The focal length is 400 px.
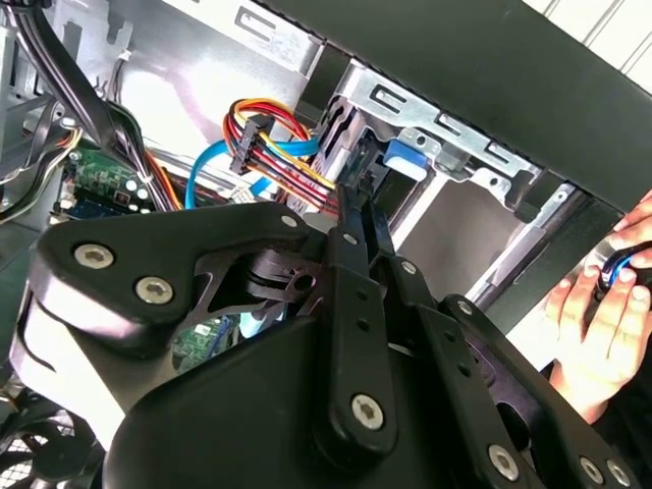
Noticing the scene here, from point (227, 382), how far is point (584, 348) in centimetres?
41.2

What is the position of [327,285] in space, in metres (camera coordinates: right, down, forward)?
(0.001, 0.010, 0.095)

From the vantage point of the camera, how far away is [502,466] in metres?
0.065

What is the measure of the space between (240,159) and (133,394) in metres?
0.108

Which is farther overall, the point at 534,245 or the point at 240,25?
the point at 534,245

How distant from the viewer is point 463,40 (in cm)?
11.9

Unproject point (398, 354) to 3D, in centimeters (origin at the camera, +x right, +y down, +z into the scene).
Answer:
(1.7, 2.6, 9.2)

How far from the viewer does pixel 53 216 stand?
11.66 inches

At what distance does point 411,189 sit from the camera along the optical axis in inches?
6.56

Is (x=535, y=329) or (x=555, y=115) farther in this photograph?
(x=535, y=329)

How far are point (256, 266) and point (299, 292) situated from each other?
1.5 cm

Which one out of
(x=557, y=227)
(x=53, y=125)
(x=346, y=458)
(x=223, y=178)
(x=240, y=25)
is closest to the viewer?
(x=346, y=458)

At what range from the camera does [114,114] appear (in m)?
0.218

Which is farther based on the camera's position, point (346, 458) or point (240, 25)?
point (240, 25)

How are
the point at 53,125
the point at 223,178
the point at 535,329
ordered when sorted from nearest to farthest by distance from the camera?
the point at 53,125
the point at 223,178
the point at 535,329

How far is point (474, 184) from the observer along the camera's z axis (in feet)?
0.801

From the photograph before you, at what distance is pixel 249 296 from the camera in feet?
0.367

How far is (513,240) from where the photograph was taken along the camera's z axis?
167 millimetres

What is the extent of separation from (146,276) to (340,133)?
13.4cm

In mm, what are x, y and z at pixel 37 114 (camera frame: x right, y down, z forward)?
(-156, -69, 217)

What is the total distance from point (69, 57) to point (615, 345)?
442mm

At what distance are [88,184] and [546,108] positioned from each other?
0.305m

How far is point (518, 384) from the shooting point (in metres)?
0.098
